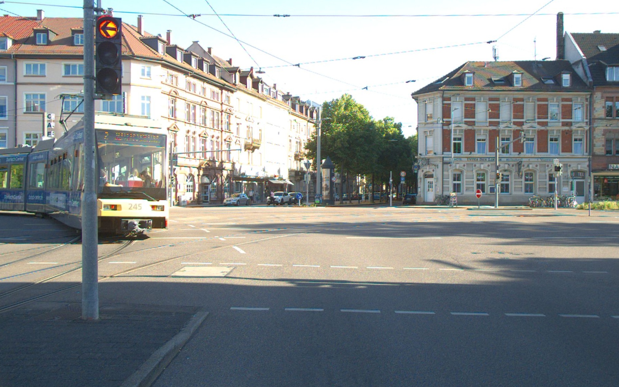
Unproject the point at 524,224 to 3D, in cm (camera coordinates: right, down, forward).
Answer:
(872, 119, 2274)

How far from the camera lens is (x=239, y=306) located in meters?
7.24

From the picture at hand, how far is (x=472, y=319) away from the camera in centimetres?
668

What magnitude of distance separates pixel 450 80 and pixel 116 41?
55946 millimetres

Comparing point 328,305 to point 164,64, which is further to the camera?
point 164,64

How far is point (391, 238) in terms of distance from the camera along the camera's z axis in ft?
54.9

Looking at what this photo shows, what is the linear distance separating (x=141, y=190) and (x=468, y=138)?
47.7m

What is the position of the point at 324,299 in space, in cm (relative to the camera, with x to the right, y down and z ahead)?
(20, 135, 762)

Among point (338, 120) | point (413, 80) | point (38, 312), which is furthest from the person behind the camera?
point (338, 120)

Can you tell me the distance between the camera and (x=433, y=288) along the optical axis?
8606 millimetres

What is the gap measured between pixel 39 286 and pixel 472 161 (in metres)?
53.4

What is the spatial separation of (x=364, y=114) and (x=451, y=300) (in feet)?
207

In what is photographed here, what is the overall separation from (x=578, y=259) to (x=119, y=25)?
10.5 meters

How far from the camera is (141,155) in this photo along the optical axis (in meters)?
20.0

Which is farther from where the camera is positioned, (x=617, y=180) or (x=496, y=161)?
(x=617, y=180)

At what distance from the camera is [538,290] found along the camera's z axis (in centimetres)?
858

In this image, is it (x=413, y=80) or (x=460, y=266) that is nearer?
(x=460, y=266)

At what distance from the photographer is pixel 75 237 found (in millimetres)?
16647

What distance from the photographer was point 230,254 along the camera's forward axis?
40.3 feet

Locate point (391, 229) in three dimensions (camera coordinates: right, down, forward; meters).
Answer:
(2.91, 1.21, 20.11)

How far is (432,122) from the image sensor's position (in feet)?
191

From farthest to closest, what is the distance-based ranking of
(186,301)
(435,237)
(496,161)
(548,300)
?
(496,161) → (435,237) → (548,300) → (186,301)

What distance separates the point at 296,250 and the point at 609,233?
11596 millimetres
